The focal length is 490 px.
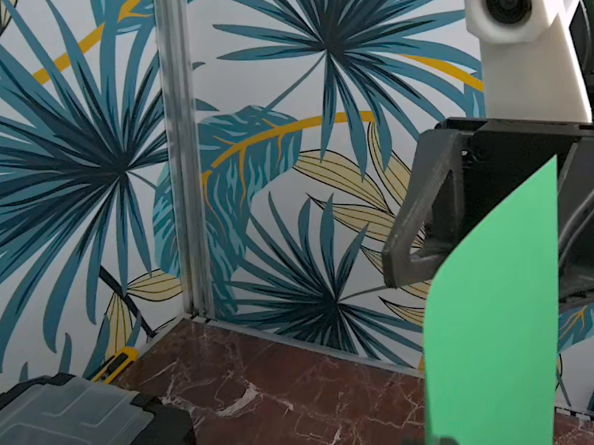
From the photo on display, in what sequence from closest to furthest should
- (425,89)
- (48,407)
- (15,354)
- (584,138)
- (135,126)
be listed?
(584,138) < (48,407) < (425,89) < (15,354) < (135,126)

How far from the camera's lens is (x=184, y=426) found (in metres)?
0.519

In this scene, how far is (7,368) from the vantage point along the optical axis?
734 millimetres

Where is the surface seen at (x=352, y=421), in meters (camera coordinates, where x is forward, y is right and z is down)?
(0.723, 0.086, 0.261)

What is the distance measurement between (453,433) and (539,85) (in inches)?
6.50

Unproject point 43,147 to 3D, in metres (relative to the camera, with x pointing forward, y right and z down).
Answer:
(0.710, -0.301, -0.092)

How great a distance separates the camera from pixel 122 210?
2.758ft

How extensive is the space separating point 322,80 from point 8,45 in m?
0.369

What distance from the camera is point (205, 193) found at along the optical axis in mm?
933

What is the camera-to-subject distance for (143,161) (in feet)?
2.819

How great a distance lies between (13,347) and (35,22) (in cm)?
37.4

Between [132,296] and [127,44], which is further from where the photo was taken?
[132,296]

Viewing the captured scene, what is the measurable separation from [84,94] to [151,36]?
141 mm

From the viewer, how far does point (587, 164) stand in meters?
0.172

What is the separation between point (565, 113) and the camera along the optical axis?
20.7cm

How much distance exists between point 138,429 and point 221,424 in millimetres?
255

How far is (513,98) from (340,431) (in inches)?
23.36

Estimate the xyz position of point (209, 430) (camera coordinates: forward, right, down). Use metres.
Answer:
(0.739, -0.104, 0.258)

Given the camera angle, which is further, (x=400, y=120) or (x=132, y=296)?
(x=132, y=296)

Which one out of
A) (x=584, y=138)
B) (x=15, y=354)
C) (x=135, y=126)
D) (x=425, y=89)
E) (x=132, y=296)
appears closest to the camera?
(x=584, y=138)

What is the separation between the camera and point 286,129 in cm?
80.6

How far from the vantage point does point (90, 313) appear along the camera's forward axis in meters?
0.830

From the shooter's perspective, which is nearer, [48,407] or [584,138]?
[584,138]
